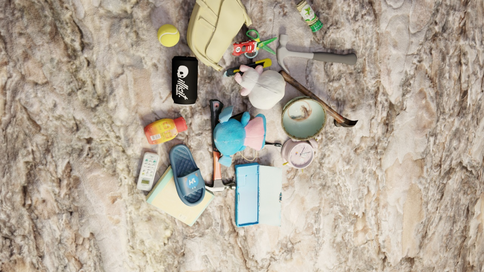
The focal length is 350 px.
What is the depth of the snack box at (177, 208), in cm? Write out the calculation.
Edges: (156, 182), (202, 212)
True size ≈ 19.1 cm
Size in the image = √((202 - 156)² + (212 - 182)²) = 55 px
Depth = focal length · true size / size in the image = 350 · 19.1 / 55 = 121.5 cm
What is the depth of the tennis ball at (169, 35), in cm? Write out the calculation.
Edges: (168, 24), (168, 47)
True size ≈ 7.0 cm
Size in the image = 47 - 24 = 23 px
Depth = focal length · true size / size in the image = 350 · 7.0 / 23 = 106.5 cm
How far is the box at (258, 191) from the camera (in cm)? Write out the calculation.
Edges: (256, 162), (256, 224)
True size ≈ 22.8 cm
Size in the image = 224 - 162 = 62 px
Depth = focal length · true size / size in the image = 350 · 22.8 / 62 = 128.7 cm
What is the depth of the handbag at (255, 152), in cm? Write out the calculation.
Edges: (233, 115), (251, 161)
True size ≈ 17.5 cm
Size in the image = √((251 - 233)² + (161 - 115)²) = 49 px
Depth = focal length · true size / size in the image = 350 · 17.5 / 49 = 125.0 cm
